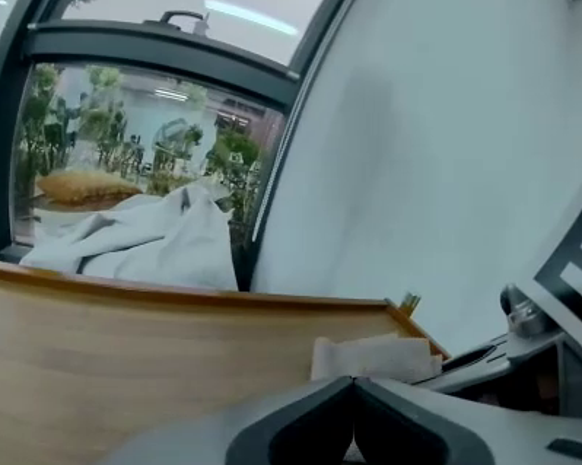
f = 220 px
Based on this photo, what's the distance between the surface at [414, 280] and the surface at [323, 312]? 15.6 cm.
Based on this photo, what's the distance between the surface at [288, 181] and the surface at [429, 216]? 36.0 cm.
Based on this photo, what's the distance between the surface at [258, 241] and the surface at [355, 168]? 34.3 cm.
